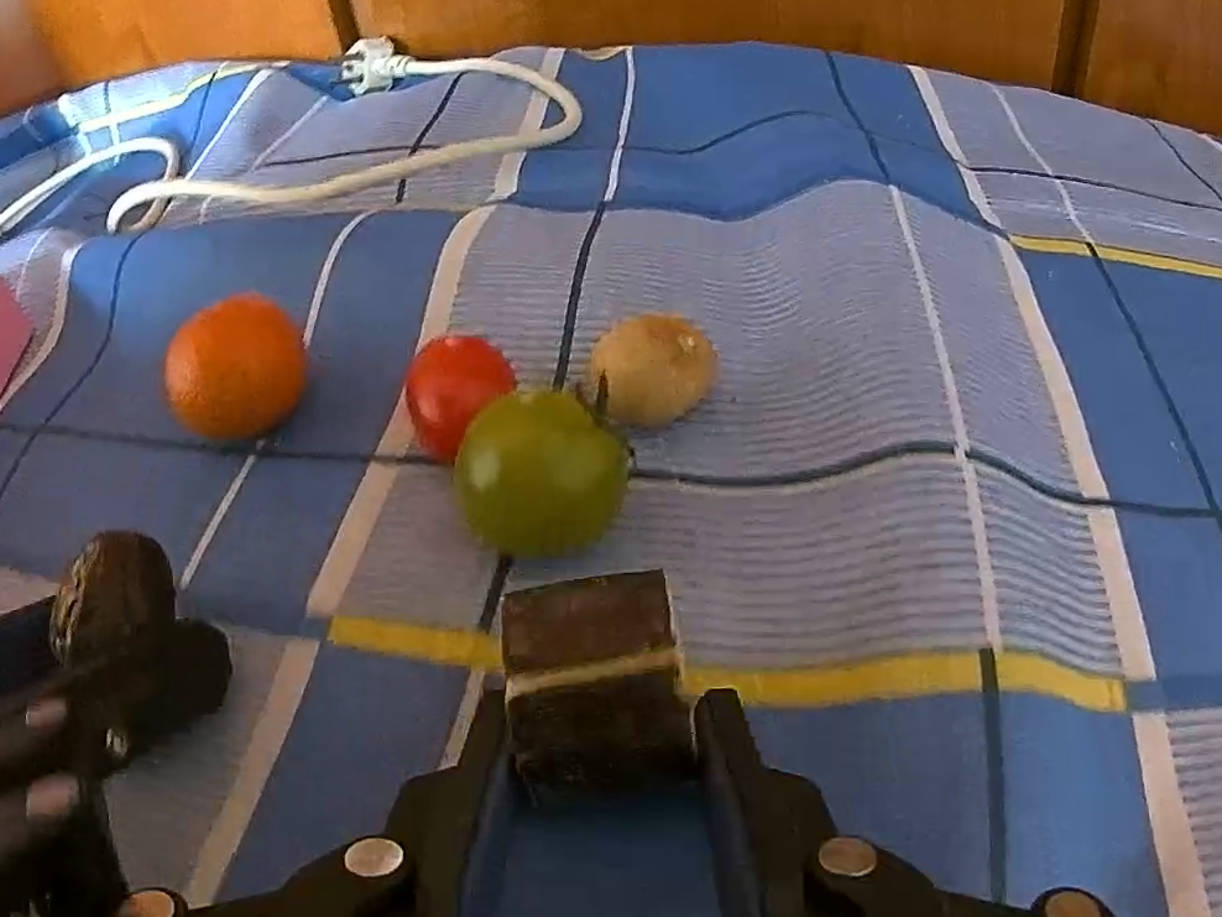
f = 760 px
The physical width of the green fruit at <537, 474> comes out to 0.033 metres.
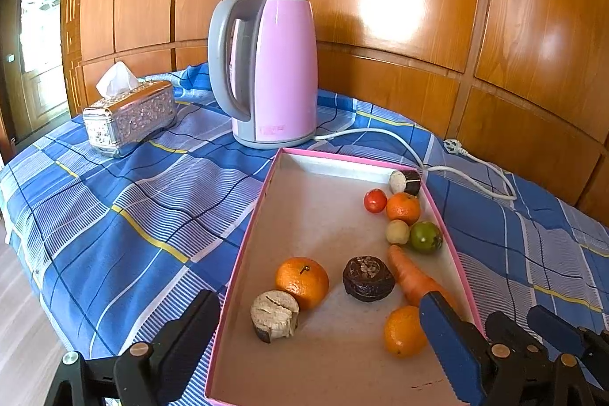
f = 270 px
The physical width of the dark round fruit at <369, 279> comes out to 0.042 metres.
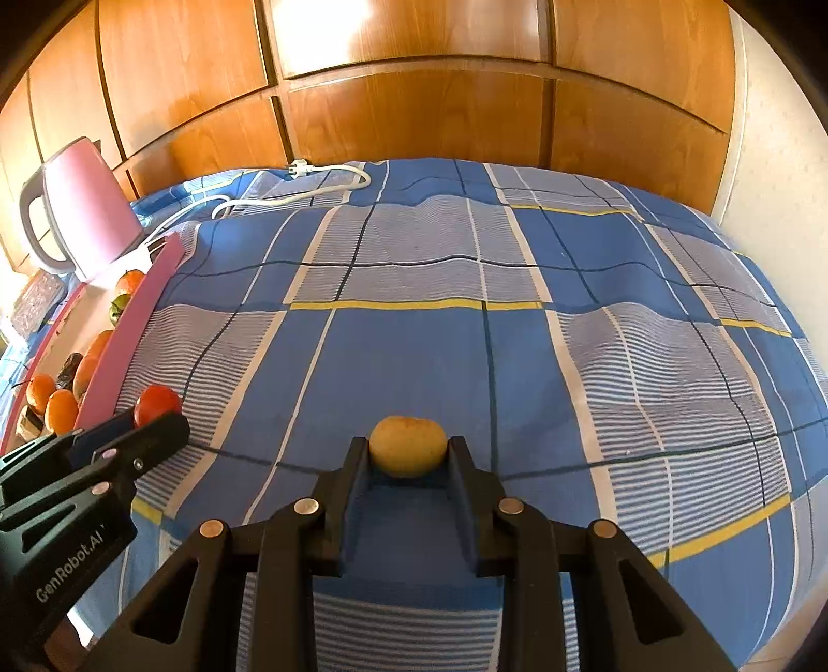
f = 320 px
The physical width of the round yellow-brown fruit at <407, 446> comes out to 0.028 metres.
